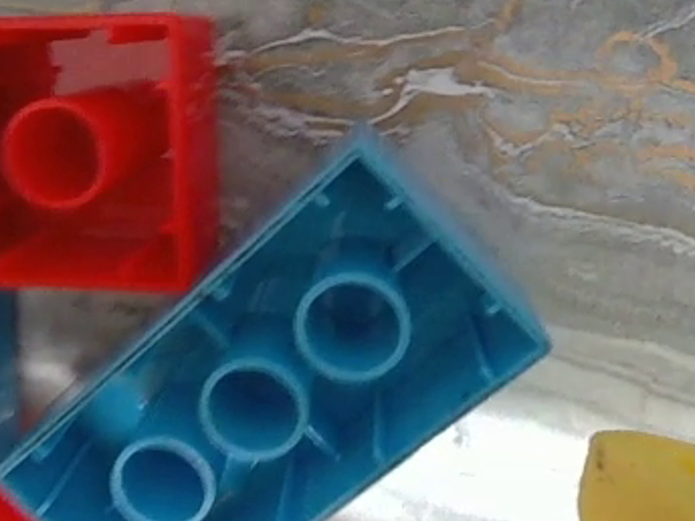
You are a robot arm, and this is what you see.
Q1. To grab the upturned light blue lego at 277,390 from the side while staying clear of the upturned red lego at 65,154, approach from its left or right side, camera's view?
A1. right

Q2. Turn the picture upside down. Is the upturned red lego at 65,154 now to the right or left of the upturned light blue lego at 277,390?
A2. right

